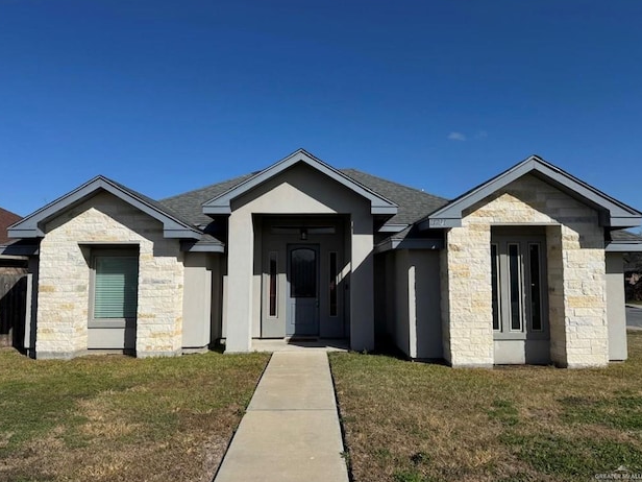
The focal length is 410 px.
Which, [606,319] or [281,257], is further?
[281,257]

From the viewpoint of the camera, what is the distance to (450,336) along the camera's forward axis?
8.24 metres

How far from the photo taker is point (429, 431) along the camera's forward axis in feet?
16.1

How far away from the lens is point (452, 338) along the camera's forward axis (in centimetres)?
823

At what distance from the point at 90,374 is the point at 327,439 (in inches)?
212

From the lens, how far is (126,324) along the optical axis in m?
9.79

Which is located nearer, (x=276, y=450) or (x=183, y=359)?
(x=276, y=450)

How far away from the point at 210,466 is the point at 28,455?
6.55 ft

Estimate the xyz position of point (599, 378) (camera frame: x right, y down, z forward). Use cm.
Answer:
(509, 251, 754)

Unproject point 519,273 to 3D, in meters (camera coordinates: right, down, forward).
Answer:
(4.28, 0.71, 8.88)

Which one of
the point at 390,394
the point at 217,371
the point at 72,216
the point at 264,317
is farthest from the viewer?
the point at 264,317

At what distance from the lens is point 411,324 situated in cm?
878

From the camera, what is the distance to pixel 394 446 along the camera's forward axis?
14.7 ft

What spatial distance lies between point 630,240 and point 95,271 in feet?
39.5

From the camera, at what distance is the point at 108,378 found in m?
7.48

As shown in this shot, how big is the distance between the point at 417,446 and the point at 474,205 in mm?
5343

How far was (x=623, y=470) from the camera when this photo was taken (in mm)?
4014

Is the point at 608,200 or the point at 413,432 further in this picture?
the point at 608,200

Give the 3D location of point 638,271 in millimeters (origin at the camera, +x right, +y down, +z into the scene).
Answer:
(28834, 2801, 37469)

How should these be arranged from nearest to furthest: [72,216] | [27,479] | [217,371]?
1. [27,479]
2. [217,371]
3. [72,216]

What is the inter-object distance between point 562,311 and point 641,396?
7.14ft

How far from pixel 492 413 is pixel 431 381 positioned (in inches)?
64.8

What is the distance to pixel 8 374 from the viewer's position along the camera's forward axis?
782 centimetres
